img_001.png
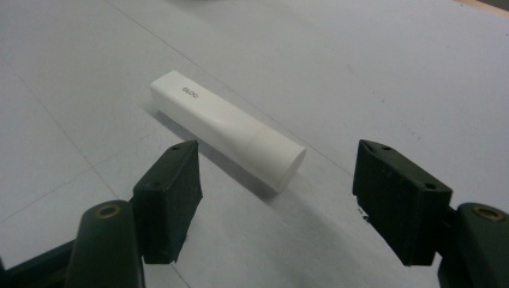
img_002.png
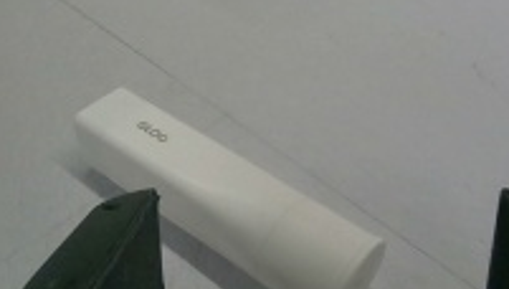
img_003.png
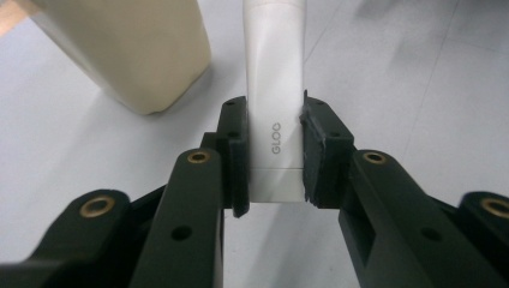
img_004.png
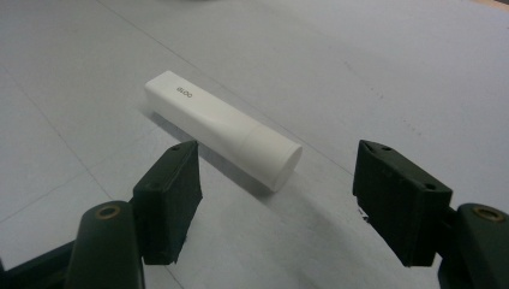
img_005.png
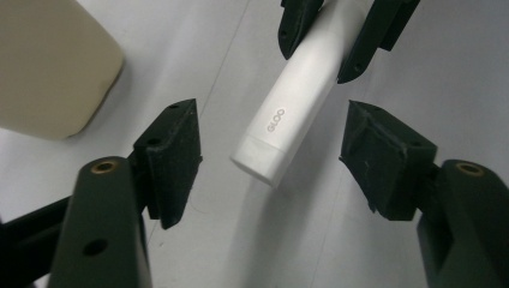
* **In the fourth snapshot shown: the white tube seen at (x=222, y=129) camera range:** 12.5 centimeters
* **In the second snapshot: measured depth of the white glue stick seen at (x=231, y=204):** 13.3 centimeters
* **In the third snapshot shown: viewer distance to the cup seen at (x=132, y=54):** 14.8 centimeters
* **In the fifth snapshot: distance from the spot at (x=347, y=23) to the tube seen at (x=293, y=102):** 4.4 centimeters
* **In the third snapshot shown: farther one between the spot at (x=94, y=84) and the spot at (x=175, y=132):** the spot at (x=94, y=84)
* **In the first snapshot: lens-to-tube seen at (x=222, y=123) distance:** 12.8 centimeters
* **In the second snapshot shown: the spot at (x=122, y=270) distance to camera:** 7.5 centimeters
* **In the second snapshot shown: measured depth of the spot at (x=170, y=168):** 14.2 centimeters
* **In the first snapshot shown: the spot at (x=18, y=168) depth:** 12.7 centimeters
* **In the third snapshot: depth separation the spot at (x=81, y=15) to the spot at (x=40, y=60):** 12.9 centimeters
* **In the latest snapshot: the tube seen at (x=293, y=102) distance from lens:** 10.3 centimeters
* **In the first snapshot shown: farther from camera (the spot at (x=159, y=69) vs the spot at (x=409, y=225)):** the spot at (x=159, y=69)
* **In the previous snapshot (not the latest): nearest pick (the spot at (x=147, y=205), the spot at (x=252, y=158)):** the spot at (x=147, y=205)
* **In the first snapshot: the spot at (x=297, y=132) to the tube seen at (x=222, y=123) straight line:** 5.1 centimeters
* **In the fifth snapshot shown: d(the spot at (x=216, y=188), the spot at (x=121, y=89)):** 10.2 centimeters
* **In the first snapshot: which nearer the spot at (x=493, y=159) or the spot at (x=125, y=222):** the spot at (x=125, y=222)
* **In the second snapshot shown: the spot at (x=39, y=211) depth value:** 15.7 centimeters
